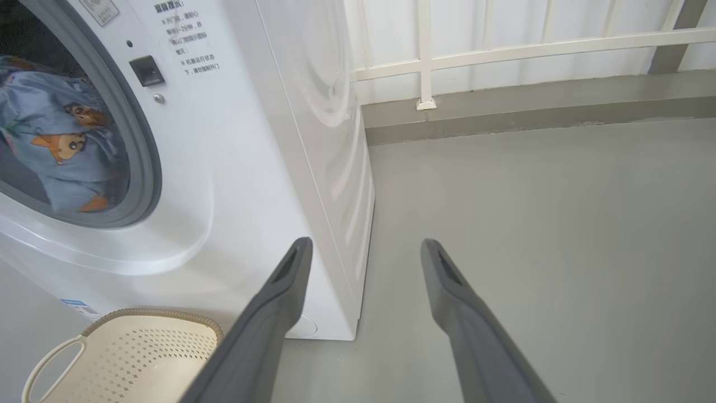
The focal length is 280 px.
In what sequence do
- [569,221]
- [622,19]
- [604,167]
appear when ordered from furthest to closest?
[622,19], [604,167], [569,221]

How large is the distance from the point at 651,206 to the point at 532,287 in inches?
14.61

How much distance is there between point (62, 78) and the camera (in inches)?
9.78

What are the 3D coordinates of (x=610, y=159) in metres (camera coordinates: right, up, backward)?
(0.694, 0.116, -0.716)

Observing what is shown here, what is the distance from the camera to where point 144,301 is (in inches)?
17.56

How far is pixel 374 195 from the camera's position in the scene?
2.451ft

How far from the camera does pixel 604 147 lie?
0.765m

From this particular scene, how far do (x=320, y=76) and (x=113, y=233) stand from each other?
35.8 centimetres

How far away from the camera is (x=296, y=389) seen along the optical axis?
422mm

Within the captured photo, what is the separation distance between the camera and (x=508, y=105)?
913 millimetres

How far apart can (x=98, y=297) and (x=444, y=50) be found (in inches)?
44.23

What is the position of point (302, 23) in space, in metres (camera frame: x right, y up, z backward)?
(-0.059, 0.194, -0.291)

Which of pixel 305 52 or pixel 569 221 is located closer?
pixel 305 52

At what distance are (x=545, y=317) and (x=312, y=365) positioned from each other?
38.8cm

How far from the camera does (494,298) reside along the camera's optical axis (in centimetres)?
47.6

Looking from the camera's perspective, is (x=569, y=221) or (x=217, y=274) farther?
(x=569, y=221)

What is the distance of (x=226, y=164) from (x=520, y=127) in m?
0.966

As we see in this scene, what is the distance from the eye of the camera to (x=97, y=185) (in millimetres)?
311

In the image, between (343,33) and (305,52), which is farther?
(343,33)

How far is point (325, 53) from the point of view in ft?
1.201

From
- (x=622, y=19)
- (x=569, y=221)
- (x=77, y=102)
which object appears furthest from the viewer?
(x=622, y=19)

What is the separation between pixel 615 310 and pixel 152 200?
68.8cm

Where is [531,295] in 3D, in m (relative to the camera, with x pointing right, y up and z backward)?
(0.304, -0.163, -0.466)
